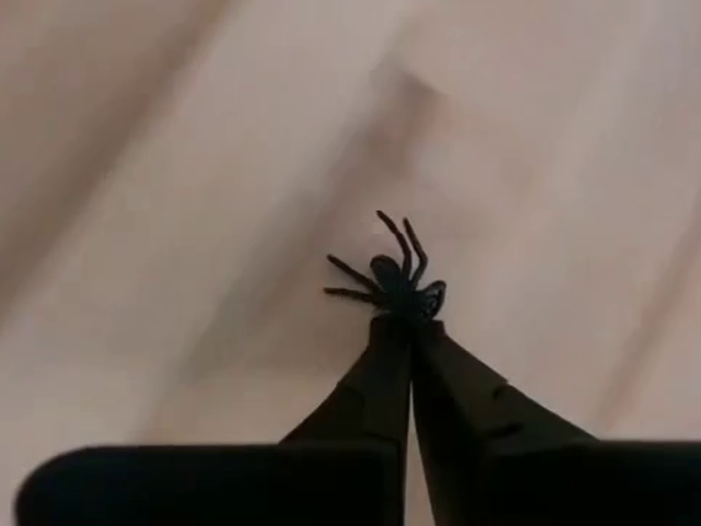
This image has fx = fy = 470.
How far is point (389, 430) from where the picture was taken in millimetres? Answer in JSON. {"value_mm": 61}
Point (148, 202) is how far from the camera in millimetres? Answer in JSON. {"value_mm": 90}
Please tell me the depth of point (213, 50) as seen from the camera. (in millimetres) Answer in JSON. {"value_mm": 91}
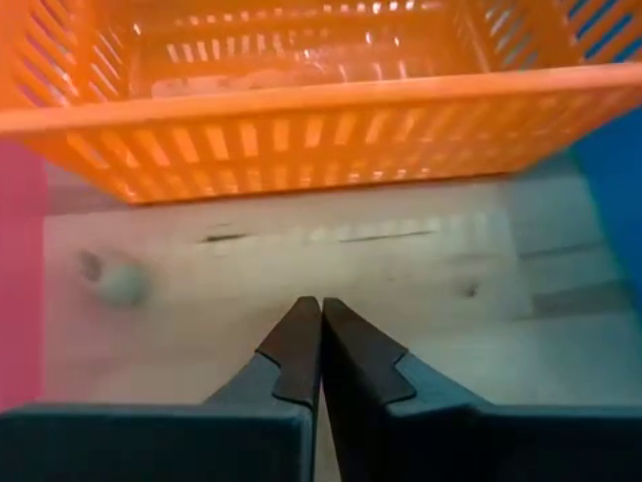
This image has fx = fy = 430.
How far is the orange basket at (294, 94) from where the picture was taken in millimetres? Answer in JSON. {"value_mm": 78}
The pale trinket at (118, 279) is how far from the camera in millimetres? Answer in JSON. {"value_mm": 118}
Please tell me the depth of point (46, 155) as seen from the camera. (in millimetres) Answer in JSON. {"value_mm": 86}
